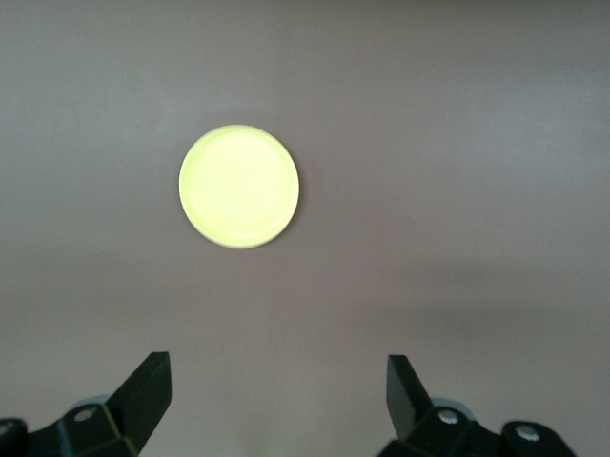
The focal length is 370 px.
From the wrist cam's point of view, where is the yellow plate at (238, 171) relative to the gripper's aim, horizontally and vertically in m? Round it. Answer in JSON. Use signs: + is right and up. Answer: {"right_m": -0.09, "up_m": 0.10}
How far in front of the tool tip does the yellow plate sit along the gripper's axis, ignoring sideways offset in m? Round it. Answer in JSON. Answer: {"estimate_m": 0.43}
